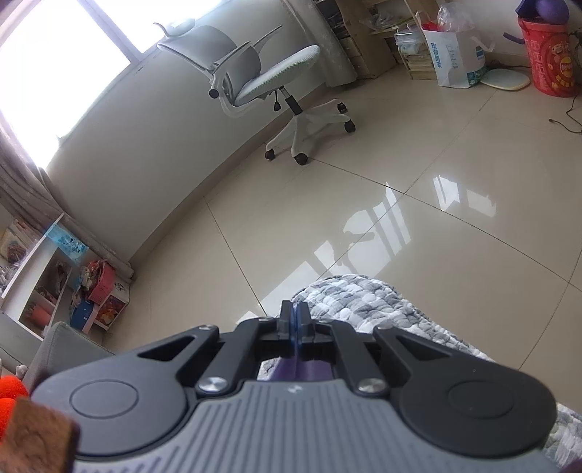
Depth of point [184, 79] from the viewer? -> 1.5m
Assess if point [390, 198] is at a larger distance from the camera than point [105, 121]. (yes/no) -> no
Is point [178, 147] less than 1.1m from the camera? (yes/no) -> no
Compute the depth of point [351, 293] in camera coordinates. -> 0.3m
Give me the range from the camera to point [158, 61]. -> 1.3m
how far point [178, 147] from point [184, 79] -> 0.5m
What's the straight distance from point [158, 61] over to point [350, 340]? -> 1.9m
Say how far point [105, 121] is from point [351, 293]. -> 1.9m
